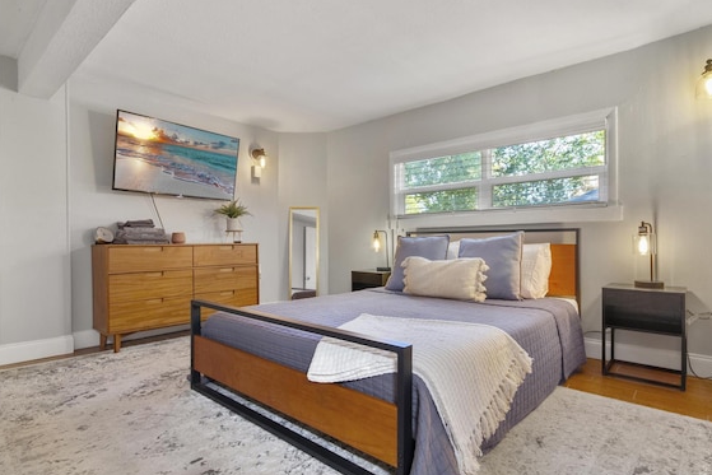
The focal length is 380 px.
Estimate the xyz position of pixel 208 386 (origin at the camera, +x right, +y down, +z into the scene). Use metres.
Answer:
(-0.97, 0.98, 2.53)

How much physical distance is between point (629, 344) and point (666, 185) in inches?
50.1

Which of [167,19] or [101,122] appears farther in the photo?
[101,122]

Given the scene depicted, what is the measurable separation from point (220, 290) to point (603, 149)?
389 centimetres

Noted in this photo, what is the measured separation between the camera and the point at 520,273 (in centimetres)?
295

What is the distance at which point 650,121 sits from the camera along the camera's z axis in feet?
9.55

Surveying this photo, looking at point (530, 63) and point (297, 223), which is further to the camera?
point (297, 223)

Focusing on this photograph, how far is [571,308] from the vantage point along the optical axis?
286cm

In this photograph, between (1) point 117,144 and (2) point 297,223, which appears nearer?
(1) point 117,144

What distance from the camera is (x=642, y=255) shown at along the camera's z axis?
2.92 metres

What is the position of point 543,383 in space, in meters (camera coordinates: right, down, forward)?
(1.11, 0.87, 2.24)

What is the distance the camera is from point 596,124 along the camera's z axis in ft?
10.4

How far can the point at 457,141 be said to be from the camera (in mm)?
4001

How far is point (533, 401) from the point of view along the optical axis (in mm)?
2110

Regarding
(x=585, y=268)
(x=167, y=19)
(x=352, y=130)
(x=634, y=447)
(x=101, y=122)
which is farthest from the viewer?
(x=352, y=130)

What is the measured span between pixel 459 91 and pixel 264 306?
289cm

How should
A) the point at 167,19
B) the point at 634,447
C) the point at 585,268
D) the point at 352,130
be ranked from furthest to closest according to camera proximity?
the point at 352,130 → the point at 585,268 → the point at 167,19 → the point at 634,447

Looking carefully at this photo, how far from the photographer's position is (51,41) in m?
2.44

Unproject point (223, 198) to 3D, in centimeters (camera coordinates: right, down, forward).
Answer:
(-160, -48, 462)

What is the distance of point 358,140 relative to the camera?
5010 mm

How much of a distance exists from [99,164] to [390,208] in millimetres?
3092

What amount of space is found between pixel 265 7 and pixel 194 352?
2320 mm

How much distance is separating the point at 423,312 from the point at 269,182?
349 cm
